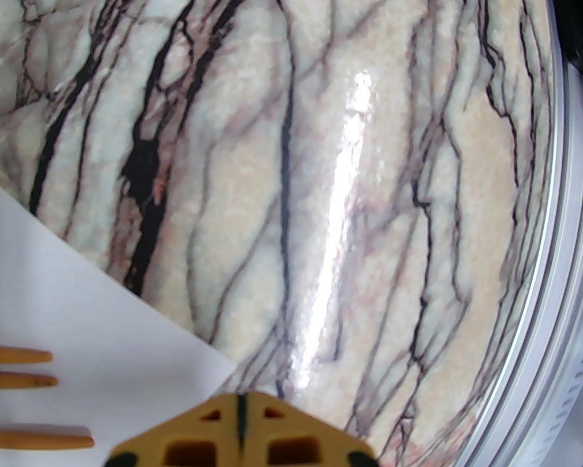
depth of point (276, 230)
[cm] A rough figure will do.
12 cm
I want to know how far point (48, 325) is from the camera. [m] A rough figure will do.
0.10 m
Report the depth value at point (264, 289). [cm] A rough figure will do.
12 cm
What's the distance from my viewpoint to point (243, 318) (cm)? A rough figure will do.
12 cm
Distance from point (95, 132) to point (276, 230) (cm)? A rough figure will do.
6 cm
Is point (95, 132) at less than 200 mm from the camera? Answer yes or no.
yes
